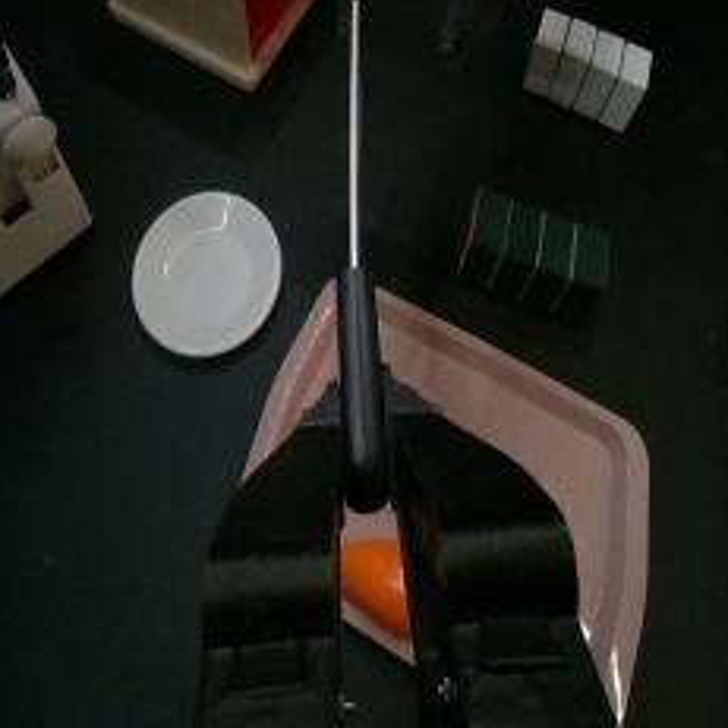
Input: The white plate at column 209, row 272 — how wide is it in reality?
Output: About 9.3 cm.
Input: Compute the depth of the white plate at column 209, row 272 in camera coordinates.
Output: About 32.4 cm.
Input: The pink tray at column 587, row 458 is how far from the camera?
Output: About 29.1 cm.
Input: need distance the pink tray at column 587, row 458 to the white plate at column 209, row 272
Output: About 25.0 cm.
